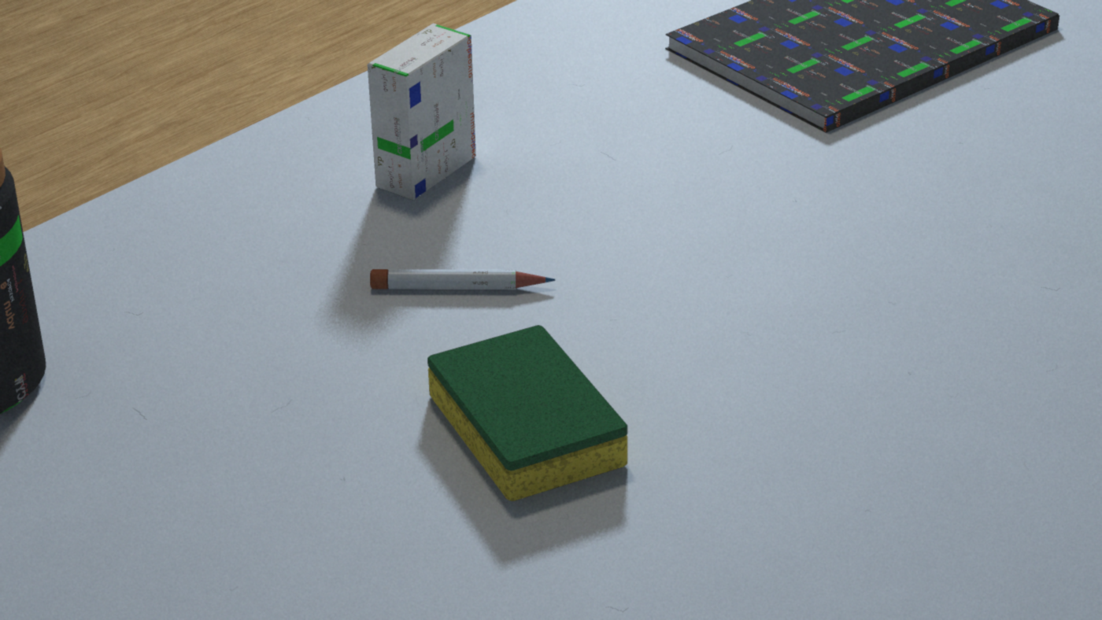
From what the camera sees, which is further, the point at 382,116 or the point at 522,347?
the point at 382,116

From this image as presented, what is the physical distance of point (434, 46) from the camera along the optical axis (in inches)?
52.46

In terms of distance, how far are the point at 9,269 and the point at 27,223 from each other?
6.447 ft

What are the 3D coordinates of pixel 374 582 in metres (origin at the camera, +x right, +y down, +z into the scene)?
(-0.086, 0.132, 1.052)

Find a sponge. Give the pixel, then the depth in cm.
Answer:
[527, 412], 112.0 cm

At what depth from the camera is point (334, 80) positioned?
3.38 meters

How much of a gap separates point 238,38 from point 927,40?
7.117 feet

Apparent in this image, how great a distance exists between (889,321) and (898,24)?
0.35 metres

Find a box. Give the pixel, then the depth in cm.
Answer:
[422,110], 132.6 cm

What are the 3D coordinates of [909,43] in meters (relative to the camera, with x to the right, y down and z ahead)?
(0.246, -0.183, 1.491)

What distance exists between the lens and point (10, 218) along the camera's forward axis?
1.13 metres

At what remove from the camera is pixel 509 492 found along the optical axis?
1097mm

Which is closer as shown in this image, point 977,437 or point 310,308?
point 977,437

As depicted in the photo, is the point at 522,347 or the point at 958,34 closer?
the point at 522,347

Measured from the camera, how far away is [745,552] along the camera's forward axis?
106.6cm

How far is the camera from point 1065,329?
1222 millimetres

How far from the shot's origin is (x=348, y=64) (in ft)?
11.24

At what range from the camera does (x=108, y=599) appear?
41.14 inches

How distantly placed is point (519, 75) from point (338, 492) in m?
0.46
